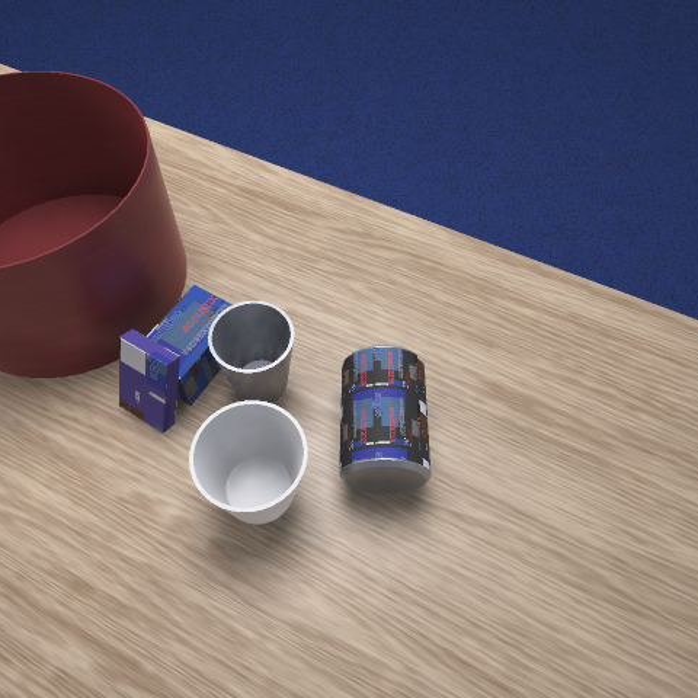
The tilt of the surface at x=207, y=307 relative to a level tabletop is 0 deg.
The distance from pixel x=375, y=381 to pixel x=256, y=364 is 14.1 cm.
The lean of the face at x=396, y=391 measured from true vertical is 78 deg.
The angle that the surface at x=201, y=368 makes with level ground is 89 deg.
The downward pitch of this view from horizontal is 58 deg.
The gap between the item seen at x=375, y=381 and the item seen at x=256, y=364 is 4.7 cm.
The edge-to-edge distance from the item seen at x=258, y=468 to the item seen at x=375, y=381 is 3.1 cm.
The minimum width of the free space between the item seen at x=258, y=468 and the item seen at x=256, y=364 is 2.4 cm.
